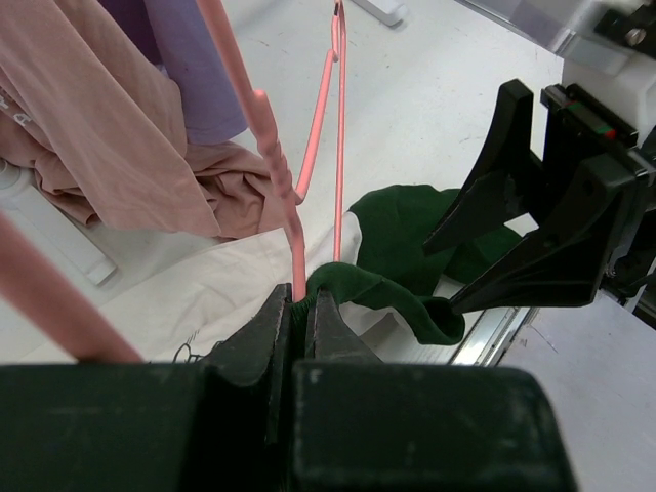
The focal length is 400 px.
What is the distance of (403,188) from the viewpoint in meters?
0.48

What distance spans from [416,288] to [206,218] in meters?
0.23

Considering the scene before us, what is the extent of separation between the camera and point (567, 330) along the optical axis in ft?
1.46

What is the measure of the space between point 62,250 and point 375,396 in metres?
0.51

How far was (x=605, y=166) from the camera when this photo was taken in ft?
0.57

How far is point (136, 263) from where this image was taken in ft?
1.52

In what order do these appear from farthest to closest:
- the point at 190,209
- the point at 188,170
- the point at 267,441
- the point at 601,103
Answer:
1. the point at 190,209
2. the point at 188,170
3. the point at 601,103
4. the point at 267,441

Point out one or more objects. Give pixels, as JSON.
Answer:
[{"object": "thin pink hanger", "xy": [338, 154]}]

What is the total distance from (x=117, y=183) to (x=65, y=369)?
0.963ft

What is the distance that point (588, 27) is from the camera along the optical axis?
15.3 cm

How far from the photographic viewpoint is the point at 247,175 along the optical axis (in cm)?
49.5

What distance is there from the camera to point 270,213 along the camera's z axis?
479mm

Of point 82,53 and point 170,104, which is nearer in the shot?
point 82,53

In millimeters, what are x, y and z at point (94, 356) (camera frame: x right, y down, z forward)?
(-27, 13, 48)

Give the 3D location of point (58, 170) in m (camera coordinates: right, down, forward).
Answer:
(-0.297, -0.090, 0.452)

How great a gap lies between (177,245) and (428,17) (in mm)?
523

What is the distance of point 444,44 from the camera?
611mm
